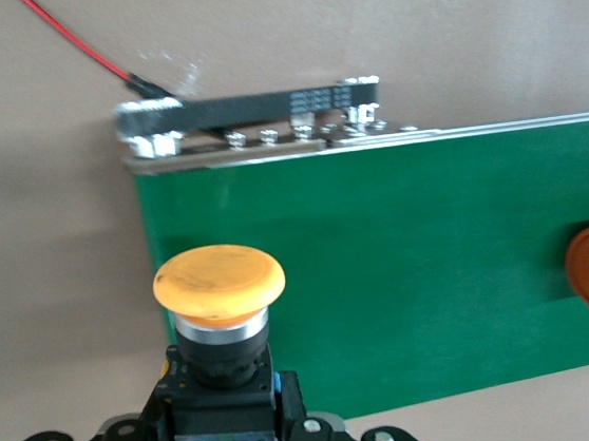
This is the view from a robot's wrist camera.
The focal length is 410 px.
Q: Is the yellow button @ [221, 283]'s width bigger than 2 centimetres?
A: Yes.
Q: For this image, determine the depth of the yellow button @ [221, 283]. Give it in cm.
A: 11.6 centimetres.
